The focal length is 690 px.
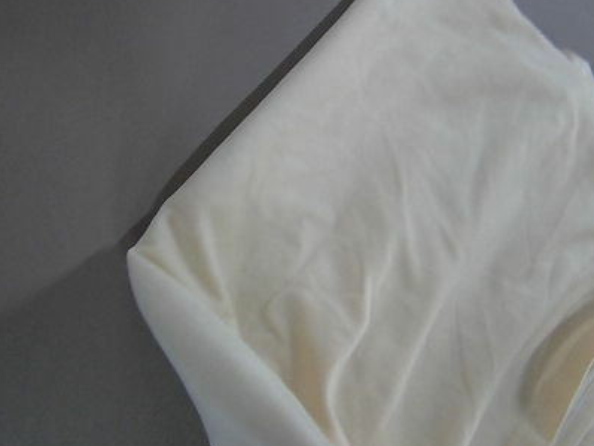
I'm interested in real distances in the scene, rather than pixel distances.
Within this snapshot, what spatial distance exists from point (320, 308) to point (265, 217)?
2.13 inches

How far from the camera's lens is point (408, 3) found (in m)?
0.332

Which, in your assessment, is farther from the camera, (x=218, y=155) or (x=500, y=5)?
(x=500, y=5)

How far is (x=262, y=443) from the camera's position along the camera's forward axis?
0.195m

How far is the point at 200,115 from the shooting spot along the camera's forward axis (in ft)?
0.976

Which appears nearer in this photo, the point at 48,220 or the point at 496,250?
the point at 48,220

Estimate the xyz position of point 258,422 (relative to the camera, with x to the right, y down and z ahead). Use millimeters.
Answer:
(-11, 55, 196)

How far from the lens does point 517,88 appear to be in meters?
0.365

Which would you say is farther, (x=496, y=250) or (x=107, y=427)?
(x=496, y=250)

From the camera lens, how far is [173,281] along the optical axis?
0.924 ft

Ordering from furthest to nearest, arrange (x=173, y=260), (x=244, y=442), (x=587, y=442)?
(x=587, y=442), (x=173, y=260), (x=244, y=442)

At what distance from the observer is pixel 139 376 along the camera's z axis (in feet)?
0.993

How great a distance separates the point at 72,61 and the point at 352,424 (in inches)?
8.56

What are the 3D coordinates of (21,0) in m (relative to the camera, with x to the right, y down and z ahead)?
(-0.105, -0.085, 0.259)

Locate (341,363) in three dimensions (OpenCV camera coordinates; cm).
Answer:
(2.2, 6.9, 34.5)

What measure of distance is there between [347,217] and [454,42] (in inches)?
4.16

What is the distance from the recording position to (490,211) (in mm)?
374

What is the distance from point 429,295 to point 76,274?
17.9 centimetres

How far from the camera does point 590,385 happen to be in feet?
1.416

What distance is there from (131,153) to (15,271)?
0.211 feet

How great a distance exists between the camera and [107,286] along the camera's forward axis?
0.954ft

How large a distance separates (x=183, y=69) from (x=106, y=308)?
0.105 metres

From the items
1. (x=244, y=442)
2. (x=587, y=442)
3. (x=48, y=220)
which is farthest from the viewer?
(x=587, y=442)
